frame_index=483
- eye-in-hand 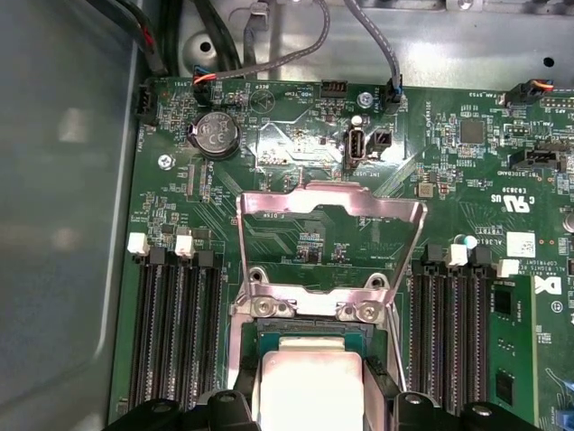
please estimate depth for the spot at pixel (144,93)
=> ~0.168 meters
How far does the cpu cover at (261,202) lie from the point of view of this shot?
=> ~0.116 meters
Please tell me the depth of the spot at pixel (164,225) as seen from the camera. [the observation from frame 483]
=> ~0.168 meters
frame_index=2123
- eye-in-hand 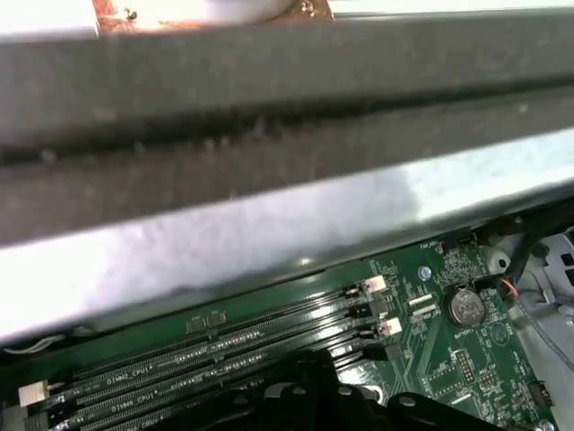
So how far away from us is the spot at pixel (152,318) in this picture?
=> ~0.155 meters
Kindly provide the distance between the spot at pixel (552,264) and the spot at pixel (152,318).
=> ~0.250 meters
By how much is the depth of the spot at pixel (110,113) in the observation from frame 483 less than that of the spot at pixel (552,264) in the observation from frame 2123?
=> 0.081 meters
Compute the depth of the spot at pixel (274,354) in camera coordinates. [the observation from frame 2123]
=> ~0.163 meters
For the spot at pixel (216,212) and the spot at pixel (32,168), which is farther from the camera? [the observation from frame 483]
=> The spot at pixel (216,212)
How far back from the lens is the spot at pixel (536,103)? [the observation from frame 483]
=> ~0.174 meters
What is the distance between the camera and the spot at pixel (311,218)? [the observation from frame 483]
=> ~0.168 meters
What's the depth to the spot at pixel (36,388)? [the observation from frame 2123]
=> ~0.122 meters
